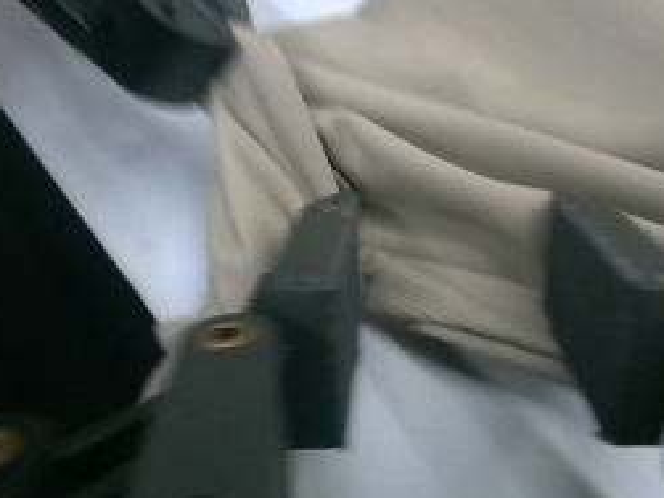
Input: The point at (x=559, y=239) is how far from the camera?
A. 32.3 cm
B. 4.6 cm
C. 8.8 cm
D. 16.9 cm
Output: C
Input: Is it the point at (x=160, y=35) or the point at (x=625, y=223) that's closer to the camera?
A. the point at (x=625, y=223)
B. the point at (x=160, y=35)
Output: A
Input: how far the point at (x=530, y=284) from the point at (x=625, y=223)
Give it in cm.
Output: 2.0 cm
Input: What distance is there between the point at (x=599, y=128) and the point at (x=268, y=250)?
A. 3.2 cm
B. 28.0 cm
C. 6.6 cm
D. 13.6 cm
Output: C
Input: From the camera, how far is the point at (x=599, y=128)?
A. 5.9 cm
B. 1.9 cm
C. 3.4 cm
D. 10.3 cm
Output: D
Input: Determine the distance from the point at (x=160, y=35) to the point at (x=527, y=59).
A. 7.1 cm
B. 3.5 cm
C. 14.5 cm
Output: A
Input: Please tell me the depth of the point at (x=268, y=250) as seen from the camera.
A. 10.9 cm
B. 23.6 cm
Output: A
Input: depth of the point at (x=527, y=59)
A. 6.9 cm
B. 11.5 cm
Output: B
